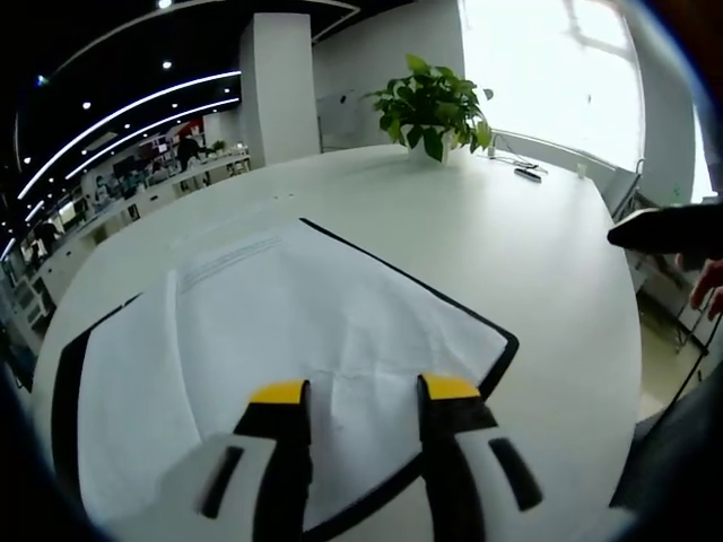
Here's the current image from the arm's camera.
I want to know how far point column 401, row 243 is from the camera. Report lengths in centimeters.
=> Its depth is about 26.5 cm.
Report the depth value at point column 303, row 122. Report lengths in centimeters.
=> Close to 239.1 cm.
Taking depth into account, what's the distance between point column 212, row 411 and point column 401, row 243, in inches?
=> About 9.4 in, straight-line.
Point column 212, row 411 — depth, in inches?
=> Its depth is about 3.9 in.
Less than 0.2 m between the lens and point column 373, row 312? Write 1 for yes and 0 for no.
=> 1
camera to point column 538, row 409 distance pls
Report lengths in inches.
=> The camera is 3.8 in from point column 538, row 409.
